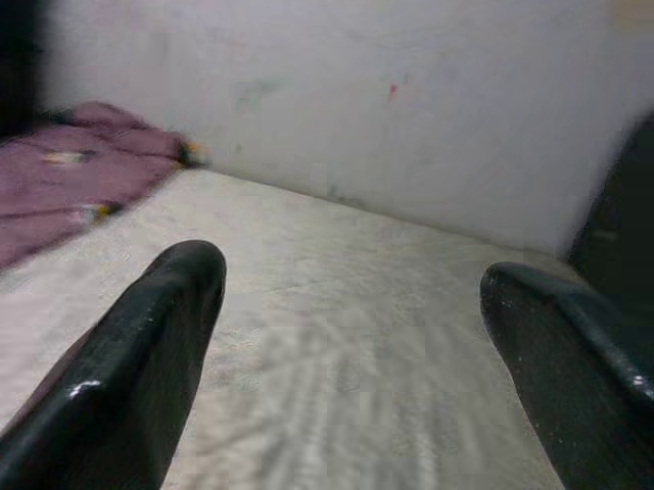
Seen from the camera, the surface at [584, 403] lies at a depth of 0.065 metres.
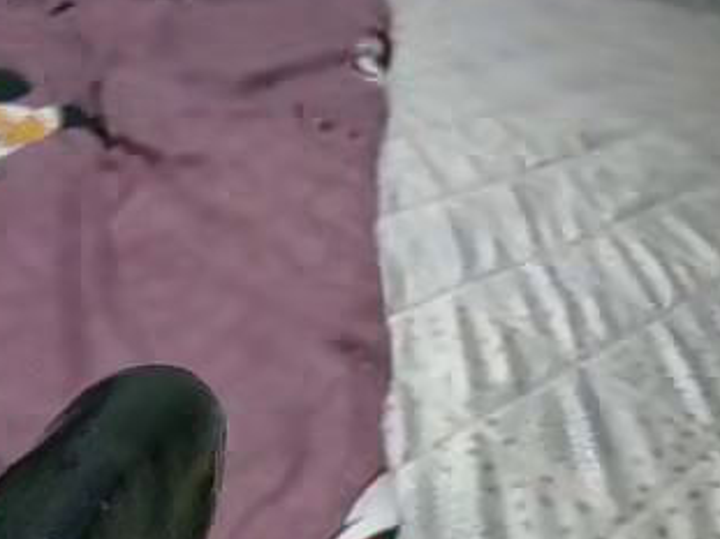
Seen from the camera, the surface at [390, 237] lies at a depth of 0.636 metres.
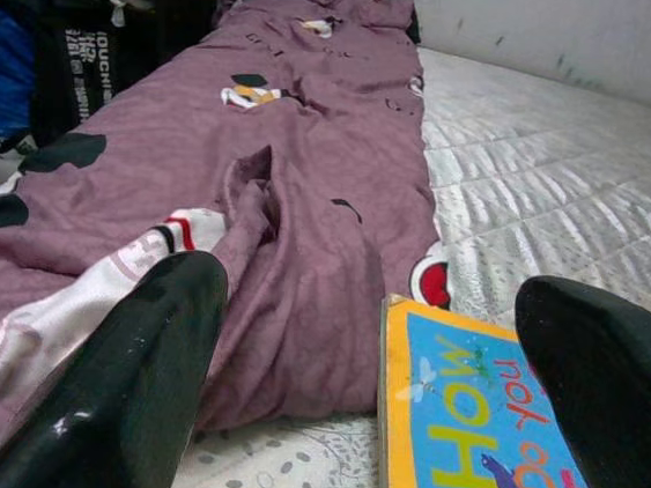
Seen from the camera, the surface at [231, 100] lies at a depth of 0.659 metres.
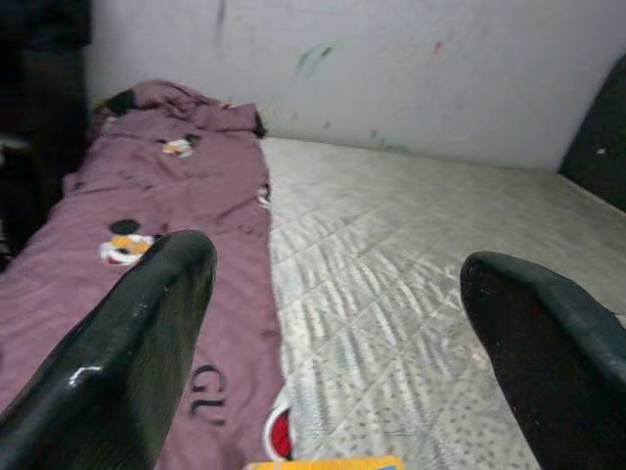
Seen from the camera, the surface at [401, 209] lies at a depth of 1.079 metres.
